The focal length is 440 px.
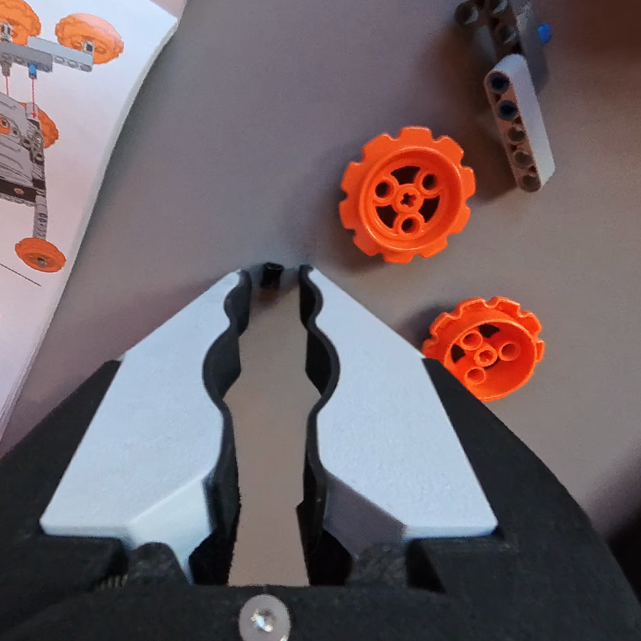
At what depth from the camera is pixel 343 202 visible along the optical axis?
5.42 inches

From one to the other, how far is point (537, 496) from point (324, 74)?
12.1 cm

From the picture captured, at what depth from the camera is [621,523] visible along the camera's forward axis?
0.207 m

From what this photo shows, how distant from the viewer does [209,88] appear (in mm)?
130

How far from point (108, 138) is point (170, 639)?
0.402 feet

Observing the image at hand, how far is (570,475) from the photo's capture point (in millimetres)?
196

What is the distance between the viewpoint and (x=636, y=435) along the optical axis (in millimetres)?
189

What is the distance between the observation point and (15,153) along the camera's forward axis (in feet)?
0.404

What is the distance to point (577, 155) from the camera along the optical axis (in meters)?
0.145

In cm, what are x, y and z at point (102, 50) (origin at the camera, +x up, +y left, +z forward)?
(7.3, 6.0, 11.3)

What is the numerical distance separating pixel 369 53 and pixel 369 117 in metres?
0.017

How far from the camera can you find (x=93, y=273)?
0.494ft

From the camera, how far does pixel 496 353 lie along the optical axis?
15.8 cm

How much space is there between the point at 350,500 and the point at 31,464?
5.2 centimetres

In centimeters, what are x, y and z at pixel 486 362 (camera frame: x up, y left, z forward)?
(-1.4, -5.6, 15.9)

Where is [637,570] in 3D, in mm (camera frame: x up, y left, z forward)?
(-100, -126, 195)
